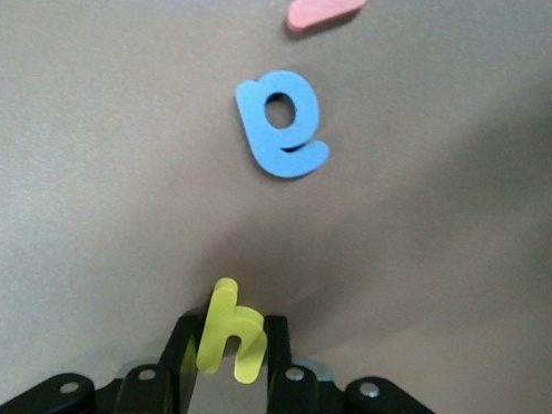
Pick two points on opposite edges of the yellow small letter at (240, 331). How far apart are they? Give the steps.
True span ≈ 2.2 cm
Endpoints: (205, 323), (267, 337)
Span in pixels = √((267 − 205)² + (337 − 323)²) = 64 px
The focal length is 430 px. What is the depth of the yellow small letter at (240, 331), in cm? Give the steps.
Distance = focal length × true span ÷ span in pixels = 430 × 2.2 ÷ 64 = 14.8 cm
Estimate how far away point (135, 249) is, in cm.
15.0
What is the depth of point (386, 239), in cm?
14.8
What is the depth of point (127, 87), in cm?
13.9
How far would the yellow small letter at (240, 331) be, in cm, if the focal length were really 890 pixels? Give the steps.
Distance = focal length × true span ÷ span in pixels = 890 × 2.2 ÷ 64 = 30.6 cm
